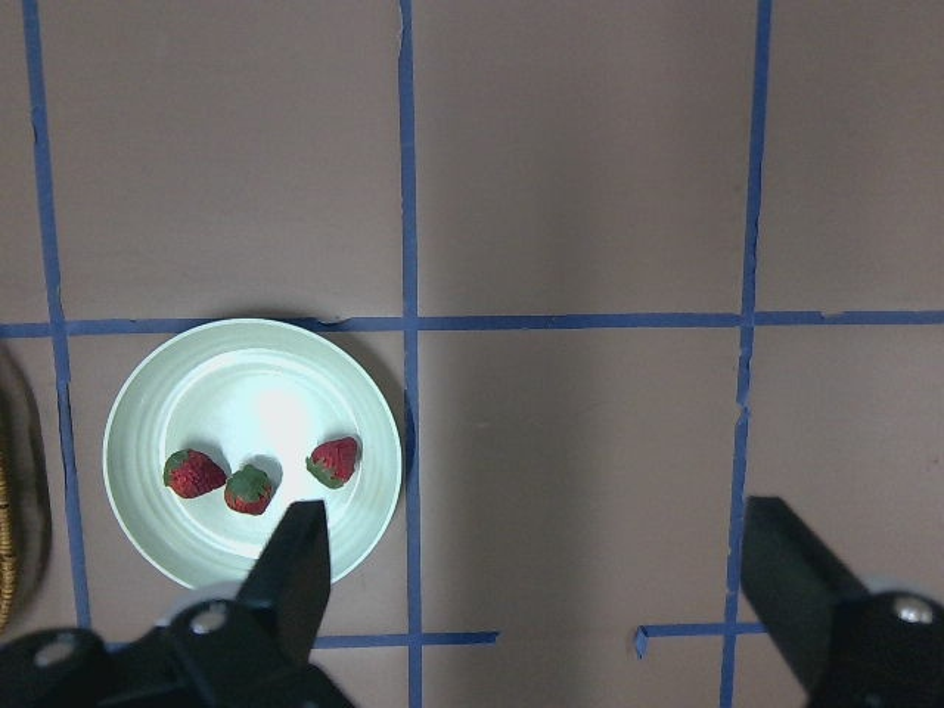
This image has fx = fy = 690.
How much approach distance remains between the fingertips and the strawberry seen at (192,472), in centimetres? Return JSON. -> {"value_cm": 28.1}
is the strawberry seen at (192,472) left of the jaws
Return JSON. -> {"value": true}
